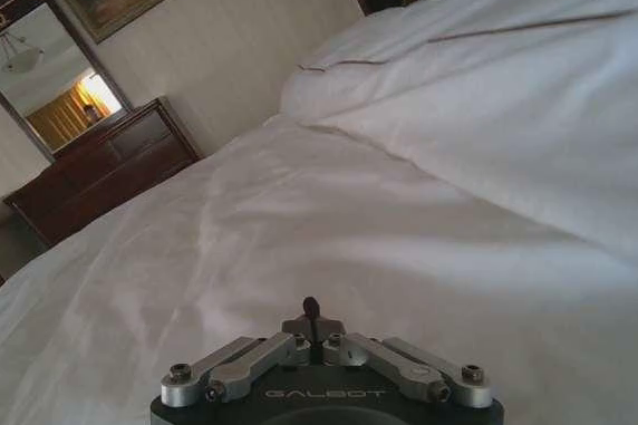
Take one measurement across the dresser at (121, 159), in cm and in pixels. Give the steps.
True span ≈ 119.5 cm
Edge pixels: (22, 217), (182, 124)
Span in the image = √((182 - 22)² + (217 - 124)²) = 185 px
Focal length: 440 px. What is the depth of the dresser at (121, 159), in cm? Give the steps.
Depth = focal length × true span / span in the image = 440 × 119.5 / 185 = 284.2 cm
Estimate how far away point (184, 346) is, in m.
0.406
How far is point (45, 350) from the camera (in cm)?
60.9
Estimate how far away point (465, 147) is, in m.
0.379
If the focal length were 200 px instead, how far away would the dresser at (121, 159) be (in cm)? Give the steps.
Depth = focal length × true span / span in the image = 200 × 119.5 / 185 = 129.2 cm
